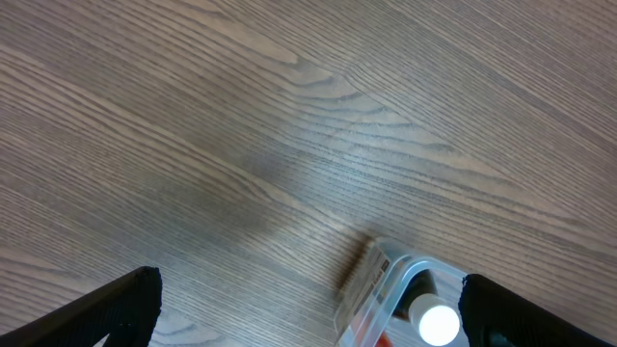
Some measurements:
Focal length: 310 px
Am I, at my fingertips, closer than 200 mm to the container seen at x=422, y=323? Yes
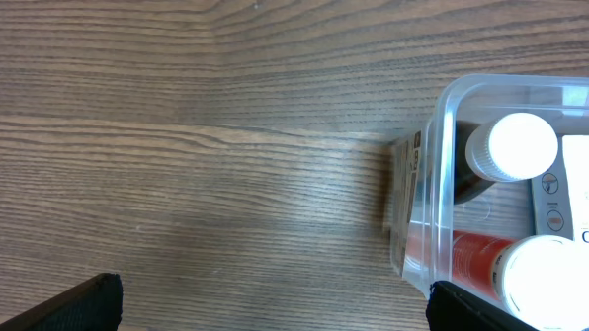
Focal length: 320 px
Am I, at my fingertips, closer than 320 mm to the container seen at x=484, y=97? Yes
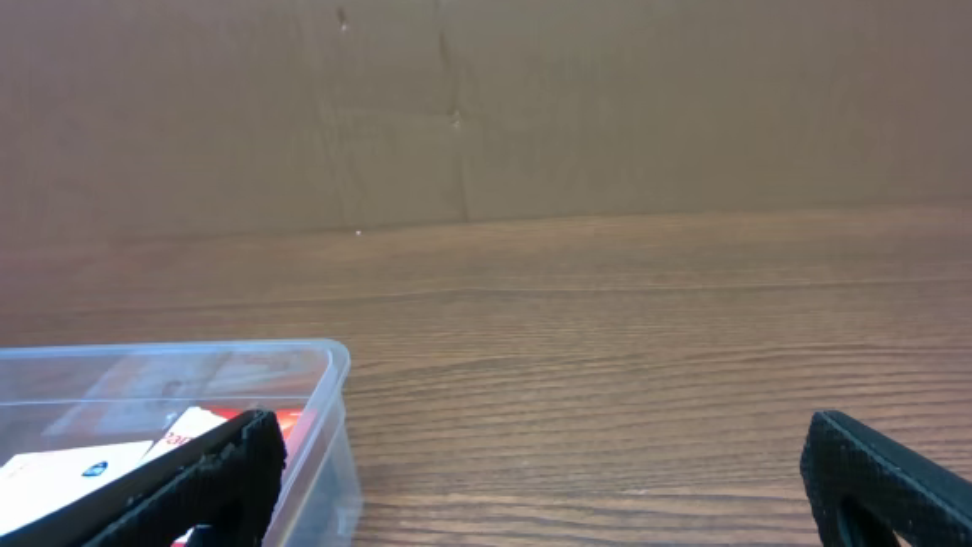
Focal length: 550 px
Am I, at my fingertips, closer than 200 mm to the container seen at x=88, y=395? No
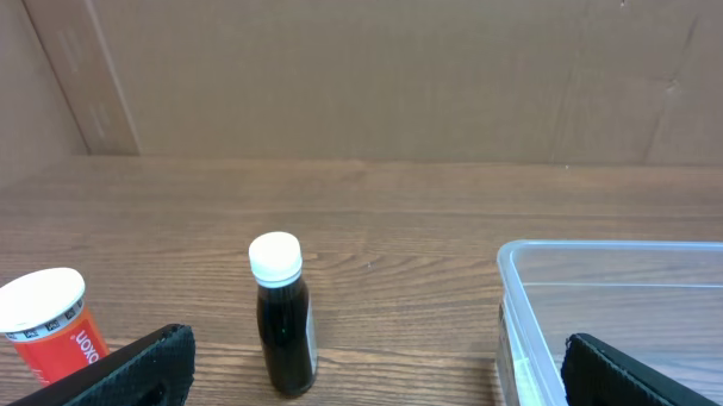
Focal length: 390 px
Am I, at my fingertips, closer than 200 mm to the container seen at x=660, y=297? No
